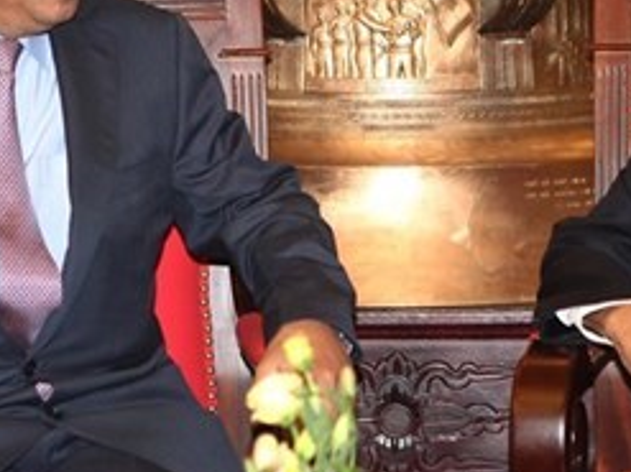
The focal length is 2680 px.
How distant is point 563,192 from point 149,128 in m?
1.11

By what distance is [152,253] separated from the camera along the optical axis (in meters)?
3.22

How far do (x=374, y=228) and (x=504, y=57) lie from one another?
40cm

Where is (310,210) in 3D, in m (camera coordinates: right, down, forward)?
(-0.01, -0.03, 3.18)

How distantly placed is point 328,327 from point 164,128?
46cm

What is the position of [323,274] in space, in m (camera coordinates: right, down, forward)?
(0.01, 0.04, 3.02)

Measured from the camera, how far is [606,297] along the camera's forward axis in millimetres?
3126

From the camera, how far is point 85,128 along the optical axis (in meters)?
3.17

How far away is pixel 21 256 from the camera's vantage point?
10.2 ft

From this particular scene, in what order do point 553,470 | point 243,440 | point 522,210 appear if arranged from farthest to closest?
1. point 522,210
2. point 243,440
3. point 553,470

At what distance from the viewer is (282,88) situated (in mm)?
4252

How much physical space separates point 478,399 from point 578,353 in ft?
1.83

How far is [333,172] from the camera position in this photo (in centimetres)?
419

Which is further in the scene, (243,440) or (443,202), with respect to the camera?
(443,202)

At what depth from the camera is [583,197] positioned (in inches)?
163

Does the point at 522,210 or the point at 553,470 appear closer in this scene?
the point at 553,470

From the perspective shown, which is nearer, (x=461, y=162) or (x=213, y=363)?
(x=213, y=363)

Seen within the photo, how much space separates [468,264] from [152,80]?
0.84 meters

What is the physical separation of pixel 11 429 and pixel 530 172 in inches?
54.6

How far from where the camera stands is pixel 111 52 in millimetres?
3229

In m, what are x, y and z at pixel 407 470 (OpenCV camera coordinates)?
(0.13, 0.32, 3.67)

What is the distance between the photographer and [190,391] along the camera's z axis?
10.7ft

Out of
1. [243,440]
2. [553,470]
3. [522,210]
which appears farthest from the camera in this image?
[522,210]
